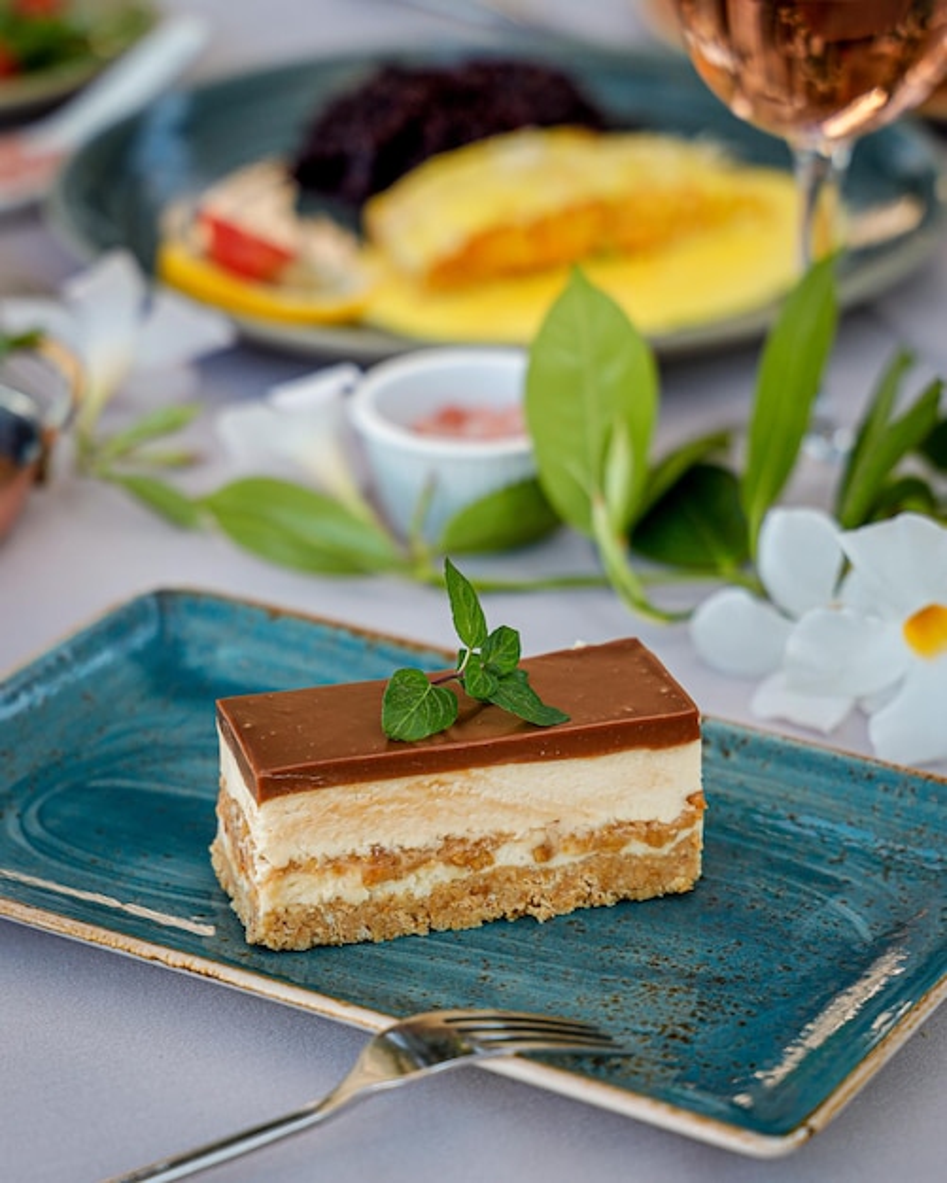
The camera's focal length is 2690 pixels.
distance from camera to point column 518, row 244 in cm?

96.4

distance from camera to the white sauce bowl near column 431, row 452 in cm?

75.9

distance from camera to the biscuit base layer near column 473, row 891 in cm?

59.0

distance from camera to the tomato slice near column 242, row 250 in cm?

93.6

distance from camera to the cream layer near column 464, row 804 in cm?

58.6

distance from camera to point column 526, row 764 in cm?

58.4

